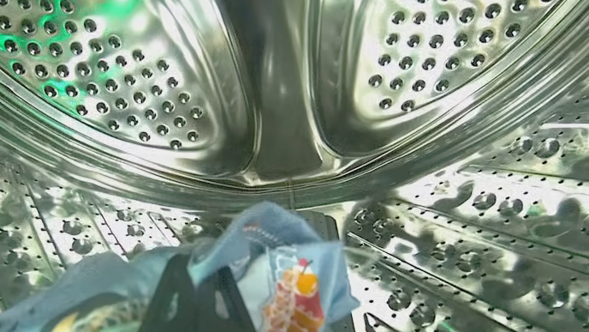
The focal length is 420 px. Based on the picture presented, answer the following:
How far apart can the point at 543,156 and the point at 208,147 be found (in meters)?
0.229

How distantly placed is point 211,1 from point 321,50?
0.078 metres

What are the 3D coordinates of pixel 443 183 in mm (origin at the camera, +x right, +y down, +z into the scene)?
(105, 13, 326)

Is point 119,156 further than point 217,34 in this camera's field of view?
Yes

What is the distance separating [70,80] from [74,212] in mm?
103

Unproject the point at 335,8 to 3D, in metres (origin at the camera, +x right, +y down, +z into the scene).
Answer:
(0.024, -0.096, 0.270)

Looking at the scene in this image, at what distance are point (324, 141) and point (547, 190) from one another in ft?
0.475

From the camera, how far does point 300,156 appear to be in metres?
0.346

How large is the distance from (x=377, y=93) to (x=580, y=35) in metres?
0.128

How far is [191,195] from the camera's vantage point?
0.346 meters

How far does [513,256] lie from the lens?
0.267 m

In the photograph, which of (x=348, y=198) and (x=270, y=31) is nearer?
(x=270, y=31)

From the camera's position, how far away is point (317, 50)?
29.0cm

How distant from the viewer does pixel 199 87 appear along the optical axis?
0.313 meters

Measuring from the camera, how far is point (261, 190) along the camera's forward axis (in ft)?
1.171

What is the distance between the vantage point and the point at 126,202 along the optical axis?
0.321 metres

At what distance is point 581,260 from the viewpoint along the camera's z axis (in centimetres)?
24.4

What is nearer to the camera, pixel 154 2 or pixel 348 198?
pixel 154 2

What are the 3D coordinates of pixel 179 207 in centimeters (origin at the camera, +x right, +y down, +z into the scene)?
(-9.4, 3.4, 33.5)

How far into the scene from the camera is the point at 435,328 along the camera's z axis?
26.4 cm

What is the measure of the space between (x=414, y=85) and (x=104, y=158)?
9.88 inches
